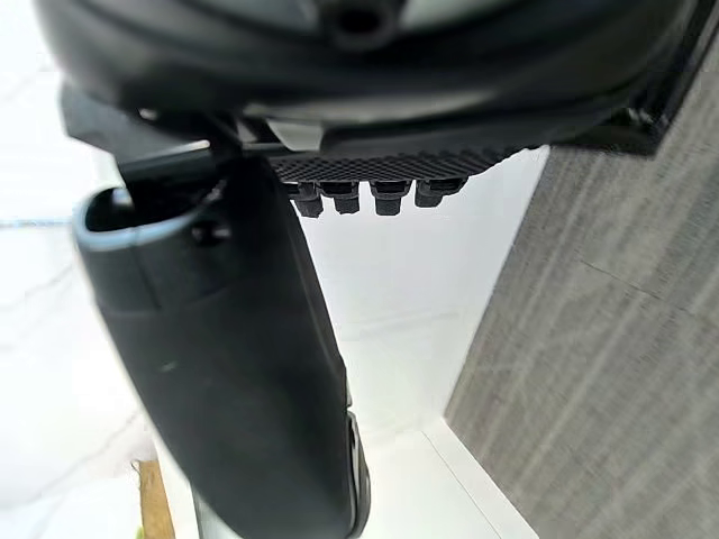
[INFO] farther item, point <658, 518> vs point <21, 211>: point <21, 211>
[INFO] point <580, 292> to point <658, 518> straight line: 408 mm
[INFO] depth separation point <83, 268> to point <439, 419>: 1011 mm
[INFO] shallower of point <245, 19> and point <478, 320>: point <245, 19>
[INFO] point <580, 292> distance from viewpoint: 658 mm
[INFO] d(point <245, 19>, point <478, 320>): 915 mm
